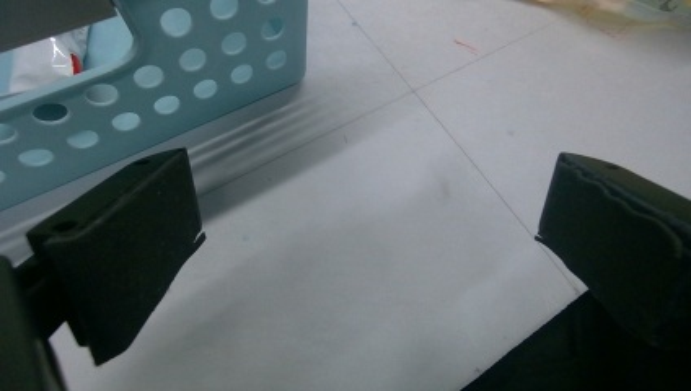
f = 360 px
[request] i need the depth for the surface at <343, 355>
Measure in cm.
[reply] It's 12.1 centimetres away.
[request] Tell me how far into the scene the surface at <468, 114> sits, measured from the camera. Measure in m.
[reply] It's about 0.164 metres away.
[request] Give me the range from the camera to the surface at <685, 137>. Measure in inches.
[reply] It's roughly 6.5 inches from the lens.
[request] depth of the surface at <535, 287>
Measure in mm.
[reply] 134 millimetres, roughly.
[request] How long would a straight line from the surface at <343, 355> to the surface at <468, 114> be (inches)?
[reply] It comes to 4.6 inches.
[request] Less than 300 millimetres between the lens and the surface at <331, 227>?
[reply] yes
